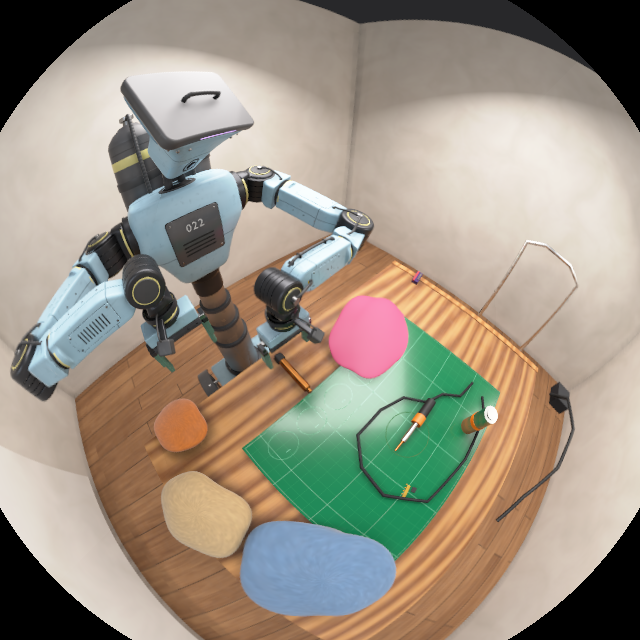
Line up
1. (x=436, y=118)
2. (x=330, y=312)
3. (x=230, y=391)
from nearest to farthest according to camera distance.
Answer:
(x=230, y=391) → (x=330, y=312) → (x=436, y=118)

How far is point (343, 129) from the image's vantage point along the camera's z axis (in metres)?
1.650

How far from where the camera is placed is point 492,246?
145.1 centimetres

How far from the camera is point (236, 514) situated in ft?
1.201

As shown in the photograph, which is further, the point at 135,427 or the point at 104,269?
the point at 135,427

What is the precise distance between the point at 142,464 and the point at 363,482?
4.875ft

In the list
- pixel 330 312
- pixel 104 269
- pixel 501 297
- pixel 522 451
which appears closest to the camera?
pixel 104 269

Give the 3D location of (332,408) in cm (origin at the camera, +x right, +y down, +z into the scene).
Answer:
(3.5, 25.1, 59.9)

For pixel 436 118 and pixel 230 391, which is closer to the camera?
pixel 230 391

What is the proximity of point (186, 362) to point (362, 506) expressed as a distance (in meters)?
1.529

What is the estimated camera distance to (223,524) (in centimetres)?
33.6

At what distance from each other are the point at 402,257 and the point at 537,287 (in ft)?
4.808

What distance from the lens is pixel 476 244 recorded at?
1.564 m

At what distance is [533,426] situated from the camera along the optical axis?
1112 millimetres

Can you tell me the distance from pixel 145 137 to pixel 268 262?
187.3cm

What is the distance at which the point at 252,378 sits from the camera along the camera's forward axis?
0.655m

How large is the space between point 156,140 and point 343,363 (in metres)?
0.714

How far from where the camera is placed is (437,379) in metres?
0.656

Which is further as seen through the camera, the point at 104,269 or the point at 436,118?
the point at 436,118

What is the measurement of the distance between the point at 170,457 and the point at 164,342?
18.36 inches

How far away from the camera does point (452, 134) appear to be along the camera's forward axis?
112.3 centimetres

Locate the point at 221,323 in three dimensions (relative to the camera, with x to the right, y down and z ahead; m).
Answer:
(-0.365, 0.013, 0.775)

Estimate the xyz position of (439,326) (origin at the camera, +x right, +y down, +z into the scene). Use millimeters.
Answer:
(478, 26, 808)
